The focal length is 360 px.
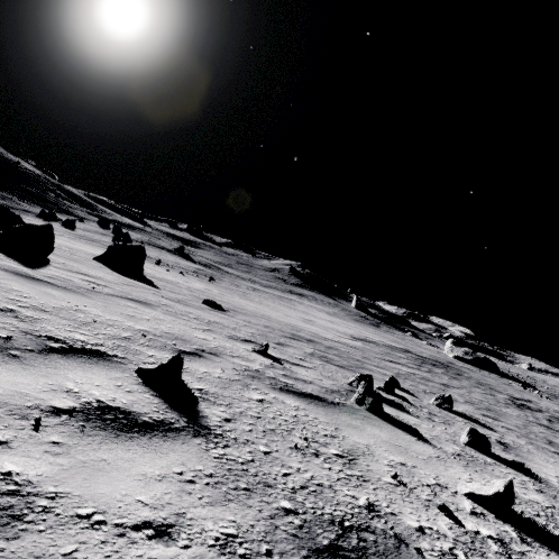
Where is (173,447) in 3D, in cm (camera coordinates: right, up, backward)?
(-51, -80, -178)

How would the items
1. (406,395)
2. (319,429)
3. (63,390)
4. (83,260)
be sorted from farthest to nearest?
(83,260) → (406,395) → (319,429) → (63,390)

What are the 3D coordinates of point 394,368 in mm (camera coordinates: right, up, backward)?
(4081, -3149, -13270)

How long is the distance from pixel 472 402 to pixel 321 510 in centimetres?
1128

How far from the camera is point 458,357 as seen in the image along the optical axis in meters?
49.0

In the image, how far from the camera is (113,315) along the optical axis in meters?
4.39

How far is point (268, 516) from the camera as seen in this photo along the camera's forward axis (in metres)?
1.51

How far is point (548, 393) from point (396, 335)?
18943 mm

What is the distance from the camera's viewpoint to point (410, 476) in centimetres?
260

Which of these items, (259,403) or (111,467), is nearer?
(111,467)

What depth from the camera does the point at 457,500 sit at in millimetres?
2479

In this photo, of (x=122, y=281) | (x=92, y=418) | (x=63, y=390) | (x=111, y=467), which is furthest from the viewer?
(x=122, y=281)

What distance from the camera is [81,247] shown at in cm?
1900

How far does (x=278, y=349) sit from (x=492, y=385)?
23798 mm

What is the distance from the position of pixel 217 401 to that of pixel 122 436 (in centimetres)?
103

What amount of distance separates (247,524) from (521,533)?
1890 mm

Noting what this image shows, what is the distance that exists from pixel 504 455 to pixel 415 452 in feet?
7.34

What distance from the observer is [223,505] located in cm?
147

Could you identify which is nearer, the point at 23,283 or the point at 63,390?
the point at 63,390

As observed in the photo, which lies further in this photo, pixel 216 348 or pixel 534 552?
pixel 216 348

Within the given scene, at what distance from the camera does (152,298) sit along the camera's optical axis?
7901mm

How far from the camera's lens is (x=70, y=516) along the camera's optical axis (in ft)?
3.70

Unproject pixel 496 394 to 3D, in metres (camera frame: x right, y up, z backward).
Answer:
(11.36, -5.97, -19.77)
